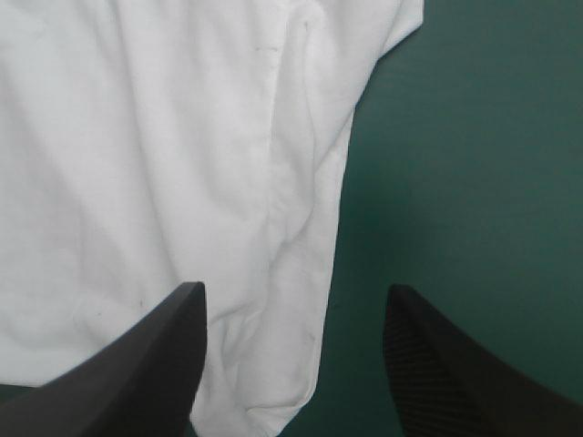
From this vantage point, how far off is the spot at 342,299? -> Its depth is about 9.5 inches.
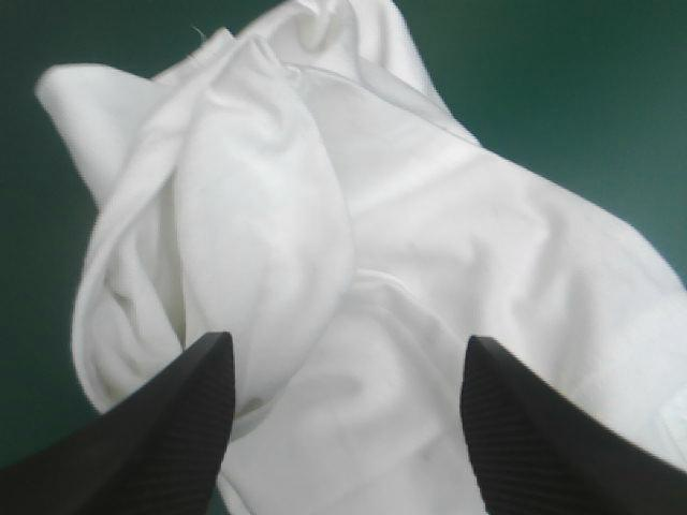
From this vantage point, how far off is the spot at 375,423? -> Its depth is about 7.7 inches.
